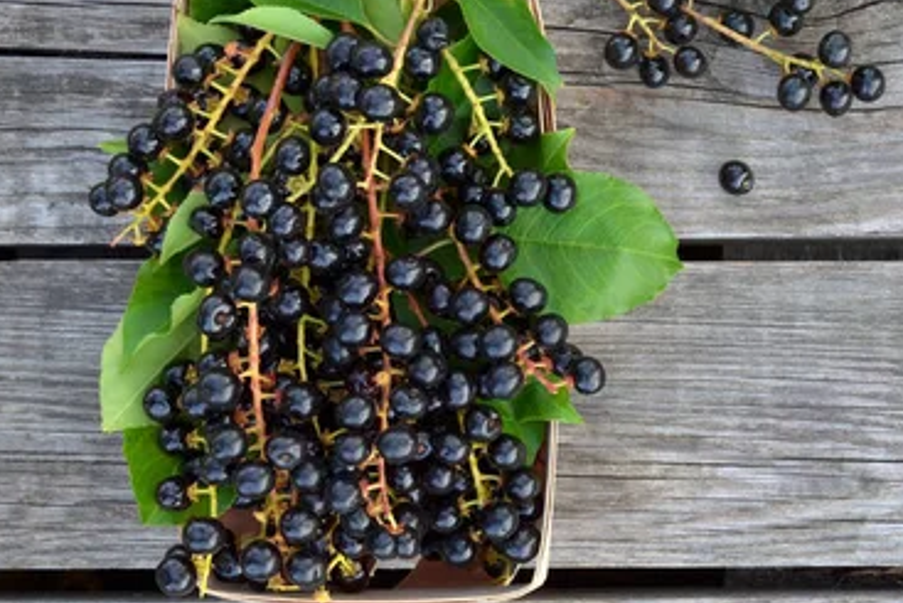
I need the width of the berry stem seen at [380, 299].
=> About 0.3 cm
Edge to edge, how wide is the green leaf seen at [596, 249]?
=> About 4.4 cm
